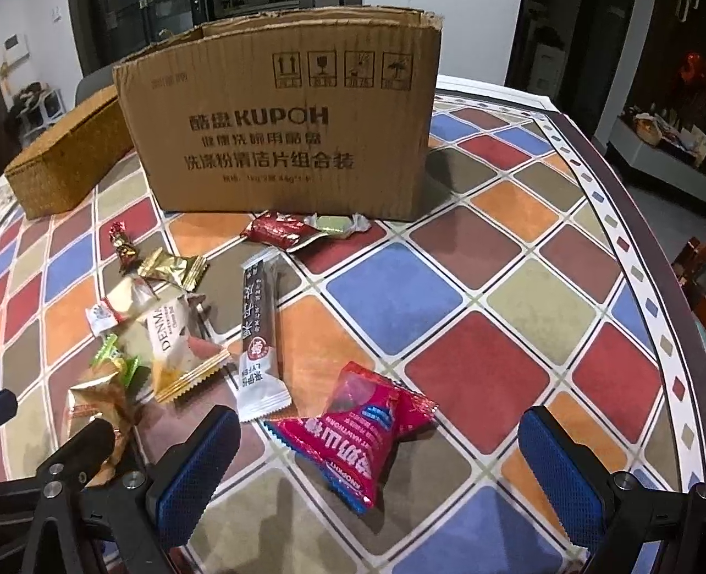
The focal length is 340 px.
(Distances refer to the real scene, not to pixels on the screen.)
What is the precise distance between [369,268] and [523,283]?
4.30 inches

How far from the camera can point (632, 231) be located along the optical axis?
25.5 cm

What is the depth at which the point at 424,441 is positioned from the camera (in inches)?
6.08

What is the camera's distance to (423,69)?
15.8 centimetres

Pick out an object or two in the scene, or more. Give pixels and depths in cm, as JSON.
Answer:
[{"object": "red packet", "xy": [361, 431], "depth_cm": 12.5}]

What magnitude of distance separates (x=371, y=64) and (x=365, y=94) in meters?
0.020

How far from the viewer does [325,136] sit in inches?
7.99

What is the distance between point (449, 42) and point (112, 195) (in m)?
1.268

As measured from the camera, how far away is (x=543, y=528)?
11.7 centimetres

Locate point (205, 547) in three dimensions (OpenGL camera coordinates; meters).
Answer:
(-0.076, -0.126, -0.119)

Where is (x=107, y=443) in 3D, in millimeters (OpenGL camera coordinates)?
(-113, -68, -111)

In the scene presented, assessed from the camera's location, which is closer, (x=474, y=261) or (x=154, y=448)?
(x=154, y=448)

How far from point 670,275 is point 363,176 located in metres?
0.303

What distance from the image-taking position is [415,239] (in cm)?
24.4

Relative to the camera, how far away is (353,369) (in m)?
0.175

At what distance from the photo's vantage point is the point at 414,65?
0.157 m
